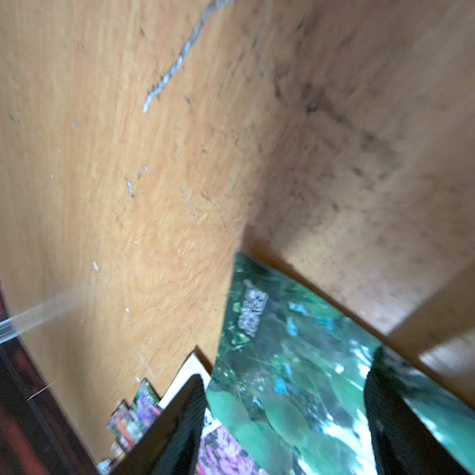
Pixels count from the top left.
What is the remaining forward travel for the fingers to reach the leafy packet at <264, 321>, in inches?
1

